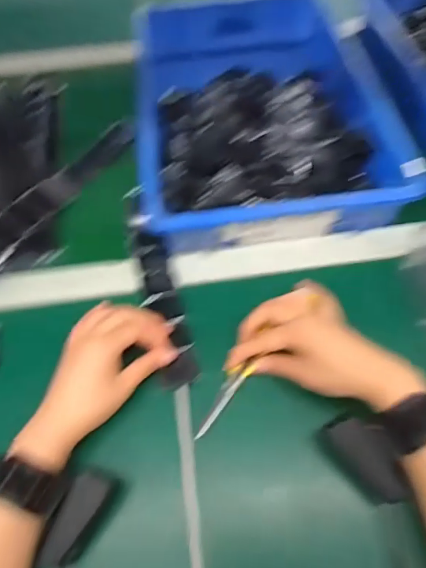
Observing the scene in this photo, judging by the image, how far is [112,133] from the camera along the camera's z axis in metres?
0.576

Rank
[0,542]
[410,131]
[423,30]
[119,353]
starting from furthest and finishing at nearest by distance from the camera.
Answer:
[423,30] > [410,131] > [119,353] > [0,542]

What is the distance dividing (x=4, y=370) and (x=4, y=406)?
0.038 m

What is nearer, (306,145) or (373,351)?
(373,351)

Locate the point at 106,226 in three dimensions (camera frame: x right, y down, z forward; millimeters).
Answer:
(-154, -85, 595)

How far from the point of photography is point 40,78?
0.675m

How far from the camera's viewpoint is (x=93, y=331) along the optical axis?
37.1cm

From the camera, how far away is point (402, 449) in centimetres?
31.5

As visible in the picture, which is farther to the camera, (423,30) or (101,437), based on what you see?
(423,30)

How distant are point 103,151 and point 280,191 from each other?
26.8 centimetres

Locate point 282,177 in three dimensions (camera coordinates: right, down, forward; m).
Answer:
(0.077, -0.118, 0.454)

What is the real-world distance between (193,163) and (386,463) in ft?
1.179

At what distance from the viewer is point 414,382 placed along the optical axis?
0.314 meters

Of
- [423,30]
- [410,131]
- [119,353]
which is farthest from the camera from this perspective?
[423,30]

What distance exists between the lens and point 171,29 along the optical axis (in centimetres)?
61.1

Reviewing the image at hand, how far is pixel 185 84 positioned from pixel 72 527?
0.617m

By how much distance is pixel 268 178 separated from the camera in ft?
1.476

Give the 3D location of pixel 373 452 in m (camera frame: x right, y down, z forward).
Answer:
(0.128, 0.134, 0.325)

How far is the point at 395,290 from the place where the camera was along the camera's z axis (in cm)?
42.8

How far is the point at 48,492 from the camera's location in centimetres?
32.4

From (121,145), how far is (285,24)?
1.003 ft

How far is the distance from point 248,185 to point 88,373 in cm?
25.3

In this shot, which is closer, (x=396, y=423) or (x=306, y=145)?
(x=396, y=423)
